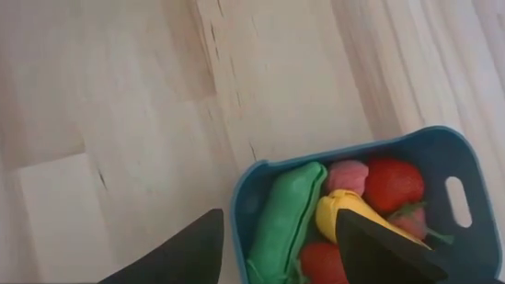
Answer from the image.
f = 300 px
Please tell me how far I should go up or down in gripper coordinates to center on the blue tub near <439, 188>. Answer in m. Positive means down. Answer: 0.027
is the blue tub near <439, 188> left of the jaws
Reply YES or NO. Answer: NO
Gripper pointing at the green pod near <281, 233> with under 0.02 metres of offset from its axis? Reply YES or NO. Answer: NO
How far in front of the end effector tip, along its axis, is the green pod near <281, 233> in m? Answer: 0.054
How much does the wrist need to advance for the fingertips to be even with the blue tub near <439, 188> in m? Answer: 0.083
